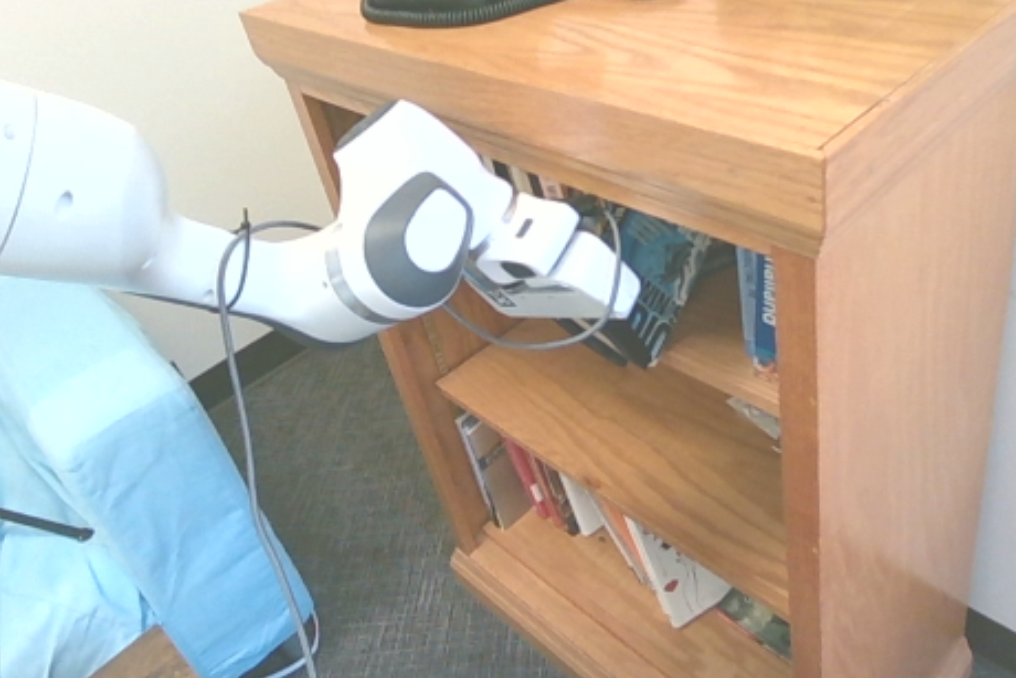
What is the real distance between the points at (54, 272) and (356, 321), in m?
0.214
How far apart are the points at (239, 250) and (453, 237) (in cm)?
16.5
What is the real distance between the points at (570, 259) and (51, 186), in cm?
36.5
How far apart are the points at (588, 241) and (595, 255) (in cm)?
1.2
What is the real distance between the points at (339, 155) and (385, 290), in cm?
12.6
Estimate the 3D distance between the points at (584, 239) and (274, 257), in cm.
24.7
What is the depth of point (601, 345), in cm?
84.7
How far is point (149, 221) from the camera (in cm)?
52.5
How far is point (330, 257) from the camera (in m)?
0.653
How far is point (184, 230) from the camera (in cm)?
63.2
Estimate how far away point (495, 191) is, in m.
0.731
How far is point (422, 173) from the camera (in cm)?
67.2
